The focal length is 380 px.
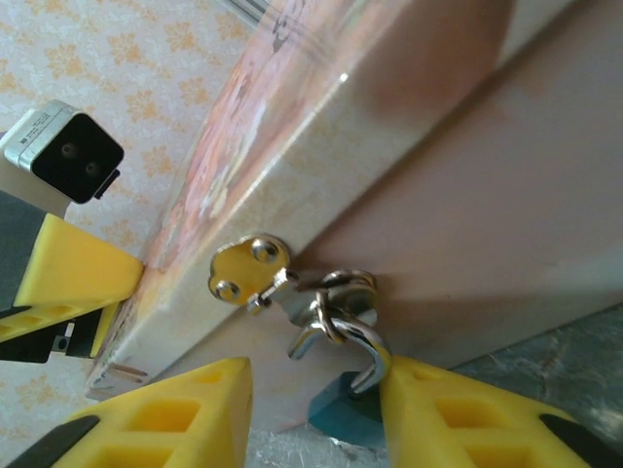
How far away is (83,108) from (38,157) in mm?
508

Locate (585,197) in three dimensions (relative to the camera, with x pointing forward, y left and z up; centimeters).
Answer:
(6.3, -4.5, 0.6)

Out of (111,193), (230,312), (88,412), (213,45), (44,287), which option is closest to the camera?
(88,412)

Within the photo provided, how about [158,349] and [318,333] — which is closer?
[318,333]

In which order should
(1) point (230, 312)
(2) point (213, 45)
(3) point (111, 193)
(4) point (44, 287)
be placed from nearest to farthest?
(1) point (230, 312) < (4) point (44, 287) < (3) point (111, 193) < (2) point (213, 45)

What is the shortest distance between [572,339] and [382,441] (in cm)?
5.9

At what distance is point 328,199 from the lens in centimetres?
6.0

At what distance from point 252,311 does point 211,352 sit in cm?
3.7

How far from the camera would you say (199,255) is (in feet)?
0.245

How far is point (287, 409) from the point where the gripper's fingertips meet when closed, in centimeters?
6.0

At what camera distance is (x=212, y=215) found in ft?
0.254

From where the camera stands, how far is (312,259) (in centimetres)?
7.4

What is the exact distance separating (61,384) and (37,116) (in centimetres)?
59.8

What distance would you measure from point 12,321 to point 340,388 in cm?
11.9

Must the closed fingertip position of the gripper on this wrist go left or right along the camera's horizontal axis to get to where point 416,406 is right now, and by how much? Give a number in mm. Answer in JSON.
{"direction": "right", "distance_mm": 18}

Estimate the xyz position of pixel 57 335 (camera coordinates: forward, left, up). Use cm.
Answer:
(20.5, 14.0, -5.7)

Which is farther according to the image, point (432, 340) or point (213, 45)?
point (213, 45)

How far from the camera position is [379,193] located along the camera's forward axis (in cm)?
6.2

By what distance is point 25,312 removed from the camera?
13.0cm

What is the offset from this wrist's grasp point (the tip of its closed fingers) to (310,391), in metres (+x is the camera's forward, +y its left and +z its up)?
(0.035, 0.002, -0.019)

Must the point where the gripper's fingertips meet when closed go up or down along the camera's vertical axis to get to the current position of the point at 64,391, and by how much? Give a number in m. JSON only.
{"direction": "down", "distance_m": 0.233}

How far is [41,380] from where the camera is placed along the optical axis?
2.019 feet

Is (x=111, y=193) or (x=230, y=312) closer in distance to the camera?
(x=230, y=312)

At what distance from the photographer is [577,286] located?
0.267 ft

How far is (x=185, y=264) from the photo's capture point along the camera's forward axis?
80 mm

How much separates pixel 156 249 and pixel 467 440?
0.402 ft

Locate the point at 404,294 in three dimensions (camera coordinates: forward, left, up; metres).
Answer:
(0.084, -0.020, -0.014)
